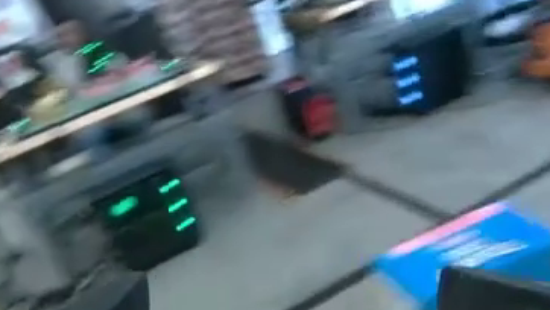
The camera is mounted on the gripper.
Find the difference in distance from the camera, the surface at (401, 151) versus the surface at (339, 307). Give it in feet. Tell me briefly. By about 3.8 ft.
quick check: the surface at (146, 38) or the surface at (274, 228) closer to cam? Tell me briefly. The surface at (274, 228) is closer to the camera.
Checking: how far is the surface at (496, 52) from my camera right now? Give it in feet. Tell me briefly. Close to 12.3 ft.
